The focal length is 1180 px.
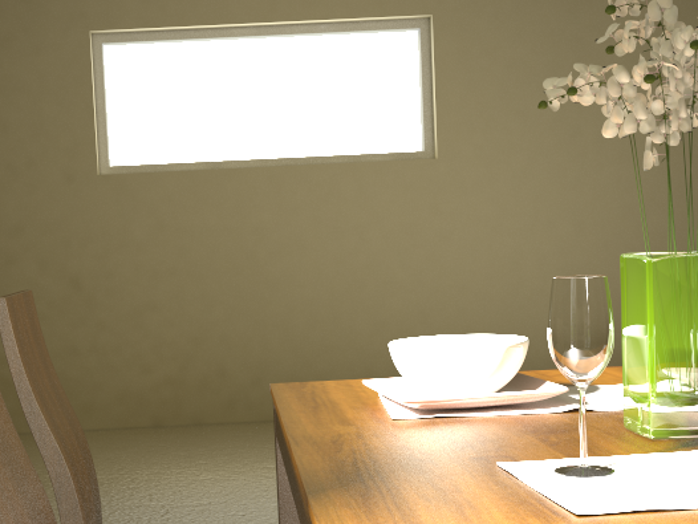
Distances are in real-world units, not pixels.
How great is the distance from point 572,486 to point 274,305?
5.77m

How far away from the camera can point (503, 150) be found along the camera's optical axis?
23.6 ft

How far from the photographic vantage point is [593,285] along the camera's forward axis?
1378mm

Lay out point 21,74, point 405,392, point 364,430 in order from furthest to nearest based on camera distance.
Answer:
point 21,74 → point 405,392 → point 364,430

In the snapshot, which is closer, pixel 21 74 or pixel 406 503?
pixel 406 503

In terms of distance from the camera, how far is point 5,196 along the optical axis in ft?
22.6

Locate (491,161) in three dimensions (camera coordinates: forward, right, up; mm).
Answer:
(7188, 843, 597)

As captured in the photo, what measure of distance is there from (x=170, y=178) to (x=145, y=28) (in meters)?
0.89

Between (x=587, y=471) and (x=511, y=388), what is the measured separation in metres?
0.67

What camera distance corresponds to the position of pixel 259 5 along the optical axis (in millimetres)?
7028

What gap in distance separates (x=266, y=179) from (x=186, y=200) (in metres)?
0.49

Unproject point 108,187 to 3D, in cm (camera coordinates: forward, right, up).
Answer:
(695, -143, 44)

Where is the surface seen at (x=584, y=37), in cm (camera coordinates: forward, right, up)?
(723, 138, 132)

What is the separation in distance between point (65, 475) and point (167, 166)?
17.7ft

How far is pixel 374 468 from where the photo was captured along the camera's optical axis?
4.87 feet

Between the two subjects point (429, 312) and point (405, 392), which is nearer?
point (405, 392)

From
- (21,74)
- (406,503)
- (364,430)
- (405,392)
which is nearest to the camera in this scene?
(406,503)

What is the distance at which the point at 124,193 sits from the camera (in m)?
6.96

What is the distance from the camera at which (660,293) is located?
5.29 feet

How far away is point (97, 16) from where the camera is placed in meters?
6.93

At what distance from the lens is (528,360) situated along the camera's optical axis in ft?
23.7

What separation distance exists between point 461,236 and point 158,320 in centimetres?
188

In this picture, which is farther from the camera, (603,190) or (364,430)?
(603,190)
